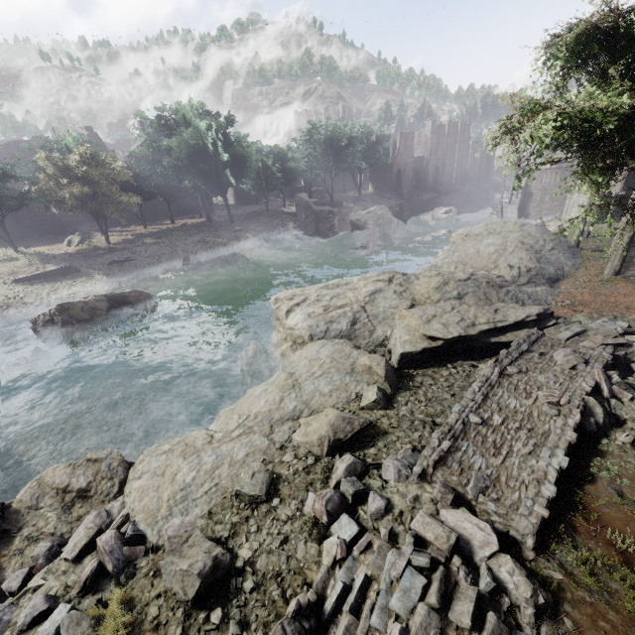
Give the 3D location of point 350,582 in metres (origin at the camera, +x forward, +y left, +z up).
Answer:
(4.48, -0.47, -3.75)

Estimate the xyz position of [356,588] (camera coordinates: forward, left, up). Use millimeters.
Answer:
(4316, -533, -3689)

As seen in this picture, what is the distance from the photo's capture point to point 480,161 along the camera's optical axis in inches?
2916

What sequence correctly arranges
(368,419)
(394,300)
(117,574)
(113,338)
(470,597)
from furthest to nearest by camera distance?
(113,338) > (394,300) > (368,419) > (117,574) > (470,597)

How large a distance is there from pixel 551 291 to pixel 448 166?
64655 mm

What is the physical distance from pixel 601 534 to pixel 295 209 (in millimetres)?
44812

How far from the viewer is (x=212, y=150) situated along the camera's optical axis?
3356 cm

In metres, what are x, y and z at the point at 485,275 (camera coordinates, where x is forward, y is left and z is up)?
(14.20, -7.52, 1.89)

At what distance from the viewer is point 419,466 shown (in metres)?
5.96

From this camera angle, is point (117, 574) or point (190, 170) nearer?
point (117, 574)

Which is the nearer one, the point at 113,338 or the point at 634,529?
the point at 634,529

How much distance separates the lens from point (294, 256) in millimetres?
31922

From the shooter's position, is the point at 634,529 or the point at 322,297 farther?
the point at 322,297

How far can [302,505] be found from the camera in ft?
19.7

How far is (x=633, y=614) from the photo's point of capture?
3.96 m

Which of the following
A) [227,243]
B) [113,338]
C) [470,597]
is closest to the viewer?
[470,597]

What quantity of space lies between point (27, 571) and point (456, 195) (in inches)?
2947

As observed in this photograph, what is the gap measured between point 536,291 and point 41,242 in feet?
138

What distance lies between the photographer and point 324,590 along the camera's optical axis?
464 cm

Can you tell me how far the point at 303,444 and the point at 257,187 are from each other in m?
40.6

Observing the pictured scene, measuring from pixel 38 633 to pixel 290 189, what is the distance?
65096mm

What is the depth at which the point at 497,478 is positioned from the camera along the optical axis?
18.8ft

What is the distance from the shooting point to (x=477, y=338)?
10.2m
